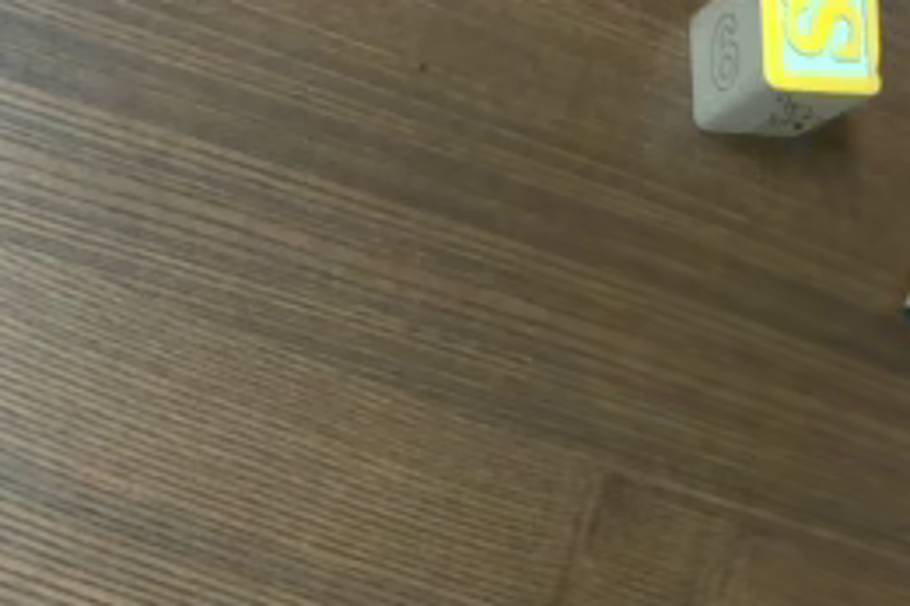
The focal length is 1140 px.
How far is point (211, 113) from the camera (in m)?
0.258
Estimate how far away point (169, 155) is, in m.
0.255
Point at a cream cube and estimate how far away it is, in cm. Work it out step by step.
Location: (785, 40)
Edges: (691, 49), (876, 49)
Apparent size = 876 − 691 = 185 px
Physical size ≈ 4.1 cm
Depth = focal length × physical size ÷ apparent size = 1140 × 4.1 ÷ 185 = 25.3 cm
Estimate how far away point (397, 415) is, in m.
0.259
